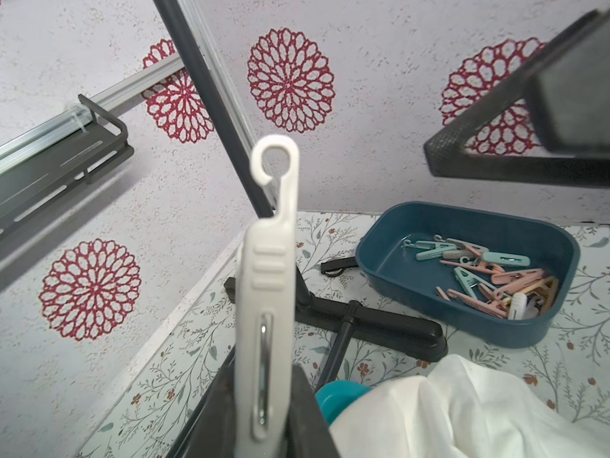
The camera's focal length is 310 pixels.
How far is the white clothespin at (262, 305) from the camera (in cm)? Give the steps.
Actual span ≈ 1.4 cm
Endpoints: (236, 305), (294, 307)
Span in the image = √((294 − 236)² + (307 − 305)²) = 58 px
Distance from the camera = focal length × actual span ÷ span in the image = 310 × 1.4 ÷ 58 = 7.5 cm
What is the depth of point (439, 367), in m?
0.267
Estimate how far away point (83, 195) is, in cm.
52.1
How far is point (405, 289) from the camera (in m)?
0.422
